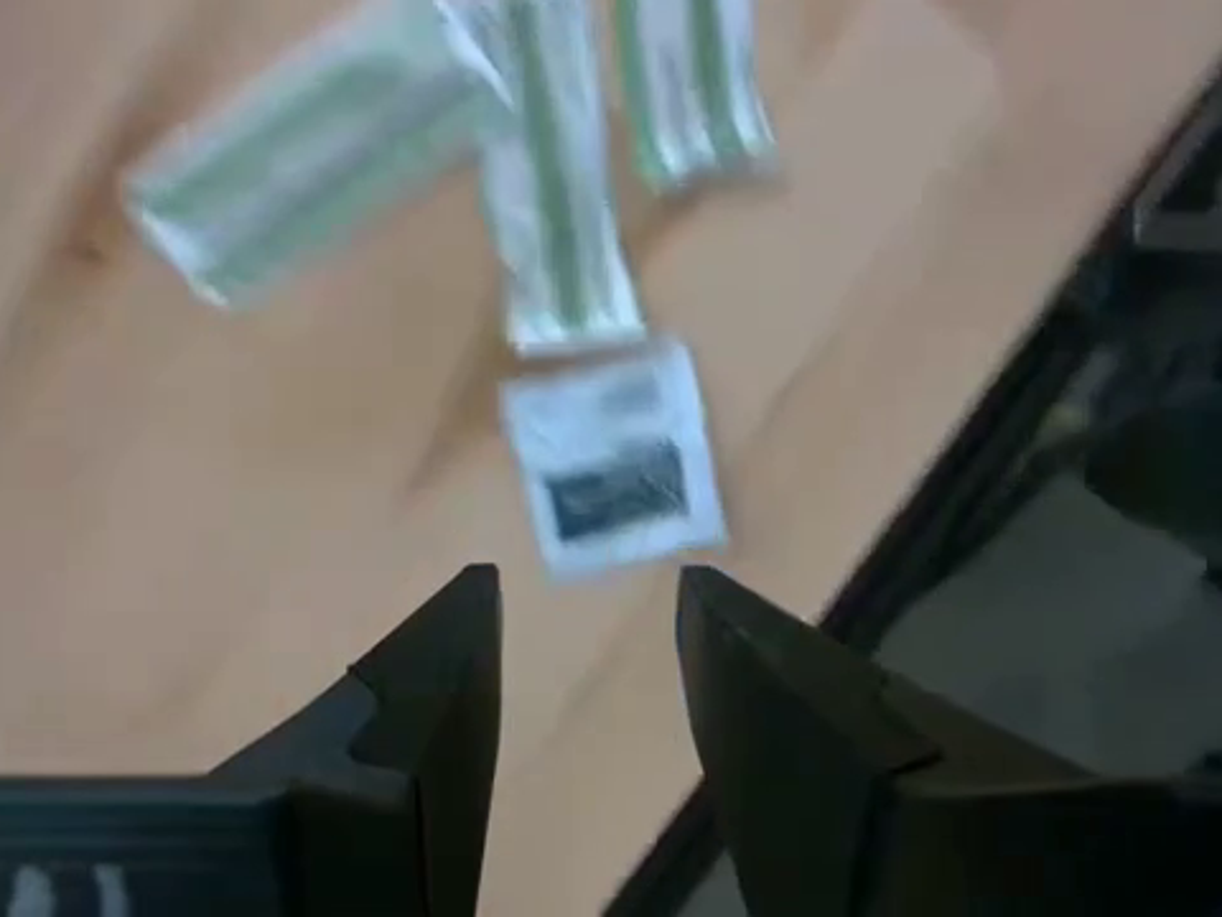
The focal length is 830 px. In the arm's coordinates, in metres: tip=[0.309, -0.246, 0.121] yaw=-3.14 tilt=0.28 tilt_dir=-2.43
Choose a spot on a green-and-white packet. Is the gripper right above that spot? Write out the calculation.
Green-and-white packet: at (703, 136)
Spot straight below the gripper: (465, 465)
Error right in the image ≈ 0.062 m
Error up in the image ≈ 0.086 m
Image right, in the arm's axes = (cos(yaw), sin(yaw)) = (cos(-3.14), sin(-3.14)) = (-1.000, -0.002)
Image up, in the arm's axes = (-sin(yaw), cos(yaw)) = (0.002, -1.000)
Move = error right × image right + error up × image up = 0.062 × (-1.000, -0.002) + 0.086 × (0.002, -1.000) = (-0.062, -0.086) m
New position = tip + move = (0.309, -0.246) + (-0.062, -0.086) = (0.247, -0.332) m
Distance to move = √((-0.062)² + (-0.086)²) = 0.106 m
Lined up (within 0.02 m)? 0.106 ≥ 0.02, so no
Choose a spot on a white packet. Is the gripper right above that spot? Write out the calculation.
White packet: at (602, 421)
Spot straight below the gripper: (465, 465)
Error right in the image ≈ 0.037 m
Error up in the image ≈ 0.011 m
Image right, in the arm's axes = (cos(yaw), sin(yaw)) = (cos(-3.14), sin(-3.14)) = (-1.000, -0.002)
Image up, in the arm's axes = (-sin(yaw), cos(yaw)) = (0.002, -1.000)
Move = error right × image right + error up × image up = 0.037 × (-1.000, -0.002) + 0.011 × (0.002, -1.000) = (-0.037, -0.011) m
New position = tip + move = (0.309, -0.246) + (-0.037, -0.011) = (0.272, -0.257) m
Distance to move = √((-0.037)² + (-0.011)²) = 0.039 m
Lined up (within 0.02 m)? 0.039 ≥ 0.02, so no
